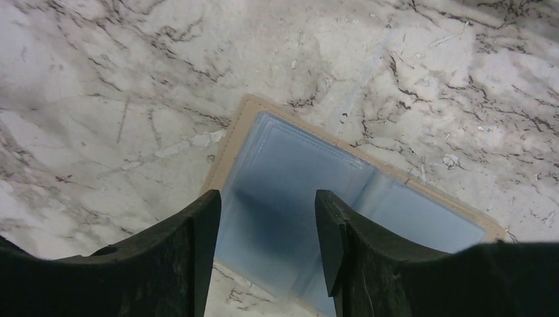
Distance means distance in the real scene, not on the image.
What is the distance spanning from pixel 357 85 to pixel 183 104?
0.338 feet

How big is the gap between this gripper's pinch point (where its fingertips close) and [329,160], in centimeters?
4.1

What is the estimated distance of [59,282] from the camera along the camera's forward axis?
44mm

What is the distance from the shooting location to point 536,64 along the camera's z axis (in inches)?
5.37

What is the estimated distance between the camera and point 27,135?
0.202m

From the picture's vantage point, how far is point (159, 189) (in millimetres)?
189

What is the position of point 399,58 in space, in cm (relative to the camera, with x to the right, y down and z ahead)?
(6.1, -5.3, 14.7)

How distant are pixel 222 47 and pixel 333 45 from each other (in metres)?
0.063

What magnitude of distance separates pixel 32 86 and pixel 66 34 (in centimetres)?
4.5

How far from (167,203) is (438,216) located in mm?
165

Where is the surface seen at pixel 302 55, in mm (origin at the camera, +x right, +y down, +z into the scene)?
(12, -57, 156)

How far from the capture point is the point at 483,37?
0.454 ft

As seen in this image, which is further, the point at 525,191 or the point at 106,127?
the point at 106,127

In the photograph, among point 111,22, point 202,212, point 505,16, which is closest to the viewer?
point 202,212

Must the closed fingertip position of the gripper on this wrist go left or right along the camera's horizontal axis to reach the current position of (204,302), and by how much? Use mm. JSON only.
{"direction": "left", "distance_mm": 25}

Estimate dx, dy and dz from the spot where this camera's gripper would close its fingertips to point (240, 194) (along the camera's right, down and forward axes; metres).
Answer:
(-0.018, 0.003, 0.028)

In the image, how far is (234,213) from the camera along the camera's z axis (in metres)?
0.181

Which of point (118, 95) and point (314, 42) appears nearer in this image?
point (314, 42)

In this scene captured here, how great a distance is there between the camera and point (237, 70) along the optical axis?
164mm

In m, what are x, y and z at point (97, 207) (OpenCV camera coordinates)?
(-0.131, 0.034, 0.202)

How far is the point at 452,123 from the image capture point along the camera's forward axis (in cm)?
14.8

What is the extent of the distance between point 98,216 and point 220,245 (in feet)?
0.308

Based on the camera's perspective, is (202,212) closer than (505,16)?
Yes

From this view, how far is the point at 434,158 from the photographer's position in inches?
6.03

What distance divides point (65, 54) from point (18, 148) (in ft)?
0.269

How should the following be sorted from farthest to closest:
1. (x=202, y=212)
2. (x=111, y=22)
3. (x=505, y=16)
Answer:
(x=111, y=22), (x=505, y=16), (x=202, y=212)

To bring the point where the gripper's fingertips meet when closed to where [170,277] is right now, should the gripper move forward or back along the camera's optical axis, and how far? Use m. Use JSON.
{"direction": "back", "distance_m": 0.070}
